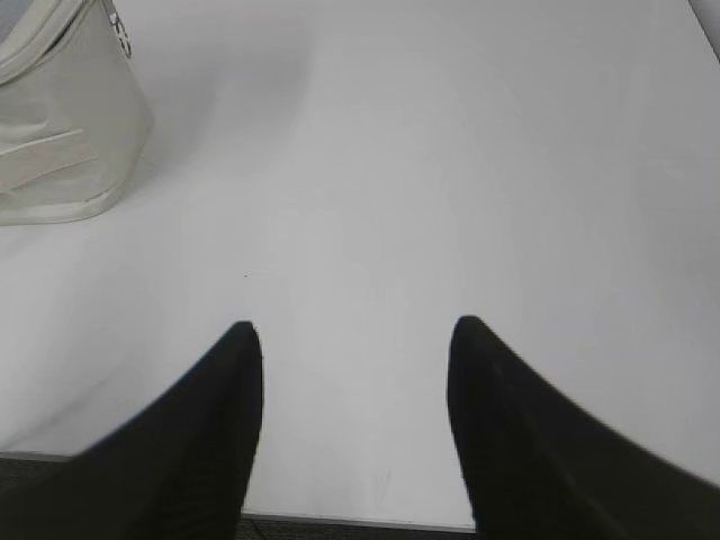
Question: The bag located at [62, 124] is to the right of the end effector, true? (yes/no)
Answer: No.

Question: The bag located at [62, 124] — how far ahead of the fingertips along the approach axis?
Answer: 25cm in the pointing direction.

